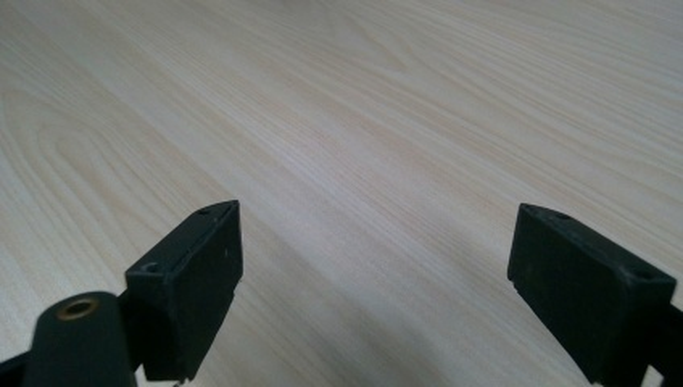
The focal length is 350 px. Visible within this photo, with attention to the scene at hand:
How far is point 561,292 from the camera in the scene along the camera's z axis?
0.260 ft

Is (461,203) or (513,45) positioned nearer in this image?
(461,203)

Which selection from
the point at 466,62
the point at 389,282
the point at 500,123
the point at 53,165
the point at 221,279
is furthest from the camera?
the point at 466,62

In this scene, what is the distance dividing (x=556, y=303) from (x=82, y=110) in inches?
8.74

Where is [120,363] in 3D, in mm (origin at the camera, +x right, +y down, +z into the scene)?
(-32, 24, 50)

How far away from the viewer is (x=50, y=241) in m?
0.14

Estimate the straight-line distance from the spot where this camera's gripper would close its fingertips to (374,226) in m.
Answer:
0.04

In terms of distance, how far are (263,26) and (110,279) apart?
0.579ft

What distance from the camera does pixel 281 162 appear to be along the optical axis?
0.17 meters

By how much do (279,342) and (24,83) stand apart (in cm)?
19.9

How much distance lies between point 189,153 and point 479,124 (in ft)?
0.51

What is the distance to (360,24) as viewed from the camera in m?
0.24

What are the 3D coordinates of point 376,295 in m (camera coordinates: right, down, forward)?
(0.014, 0.040, 0.139)

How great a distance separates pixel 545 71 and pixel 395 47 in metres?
0.10

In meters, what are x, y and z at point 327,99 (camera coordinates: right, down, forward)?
(-0.007, -0.054, 0.197)

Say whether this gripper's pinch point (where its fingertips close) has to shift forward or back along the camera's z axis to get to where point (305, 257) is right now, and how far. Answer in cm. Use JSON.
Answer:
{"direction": "forward", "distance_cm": 3.4}

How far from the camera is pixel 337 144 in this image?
0.588 ft

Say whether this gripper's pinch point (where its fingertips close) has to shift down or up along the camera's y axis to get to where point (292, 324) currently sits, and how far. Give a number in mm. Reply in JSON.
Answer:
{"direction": "down", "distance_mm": 41}

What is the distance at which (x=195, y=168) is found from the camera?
16.7 cm

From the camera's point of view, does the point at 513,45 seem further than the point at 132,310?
Yes

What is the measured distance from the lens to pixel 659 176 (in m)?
0.18

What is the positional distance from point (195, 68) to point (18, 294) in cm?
13.8

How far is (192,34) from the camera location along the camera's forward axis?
22.1 centimetres

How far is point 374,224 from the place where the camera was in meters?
0.16

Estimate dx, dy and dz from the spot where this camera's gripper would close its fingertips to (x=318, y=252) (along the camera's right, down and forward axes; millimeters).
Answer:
(-18, 16, 35)

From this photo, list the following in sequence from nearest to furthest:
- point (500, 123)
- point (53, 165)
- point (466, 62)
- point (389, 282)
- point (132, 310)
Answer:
point (132, 310) → point (389, 282) → point (53, 165) → point (500, 123) → point (466, 62)

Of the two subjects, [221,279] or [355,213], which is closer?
[221,279]
